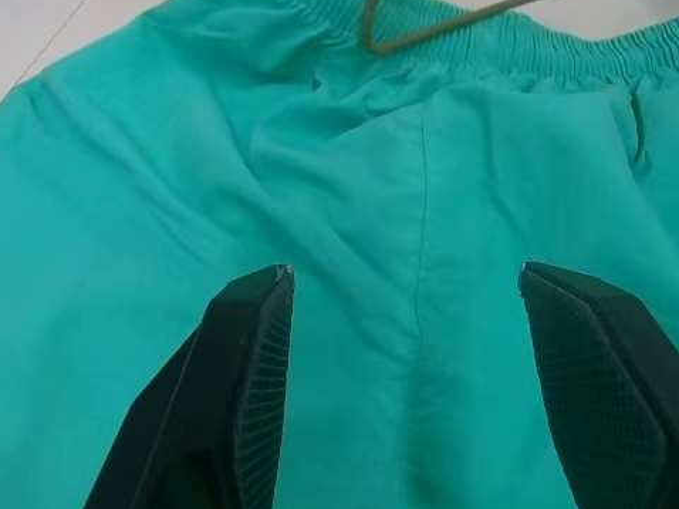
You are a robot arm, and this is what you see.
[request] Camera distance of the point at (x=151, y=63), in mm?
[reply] 250 millimeters
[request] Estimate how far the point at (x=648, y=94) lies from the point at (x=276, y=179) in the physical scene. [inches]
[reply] 6.2 inches
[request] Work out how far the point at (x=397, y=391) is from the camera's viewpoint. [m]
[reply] 0.161 meters
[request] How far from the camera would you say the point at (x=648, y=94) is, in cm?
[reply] 22.3 centimeters
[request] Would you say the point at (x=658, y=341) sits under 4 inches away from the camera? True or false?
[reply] True
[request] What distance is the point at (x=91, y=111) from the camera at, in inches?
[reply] 9.1 inches
